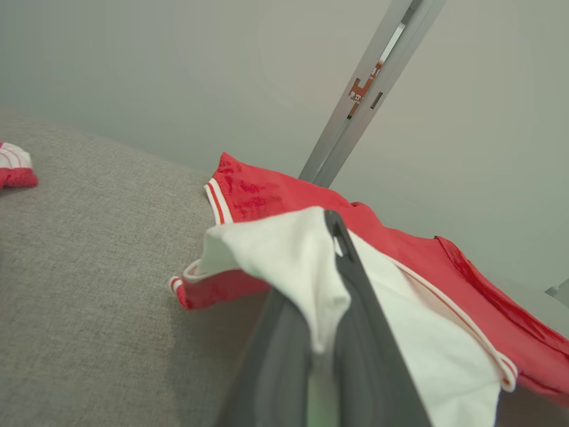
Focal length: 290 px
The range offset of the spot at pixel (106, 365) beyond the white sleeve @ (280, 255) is 7.4 cm.
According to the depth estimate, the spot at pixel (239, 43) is 48.9 cm from the camera.
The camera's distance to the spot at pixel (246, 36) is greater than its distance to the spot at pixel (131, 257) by 27.9 cm.
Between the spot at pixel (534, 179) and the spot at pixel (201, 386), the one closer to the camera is the spot at pixel (201, 386).
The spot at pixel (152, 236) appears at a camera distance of 22.4 cm.
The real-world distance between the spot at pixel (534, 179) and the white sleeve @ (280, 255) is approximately 86.3 cm.
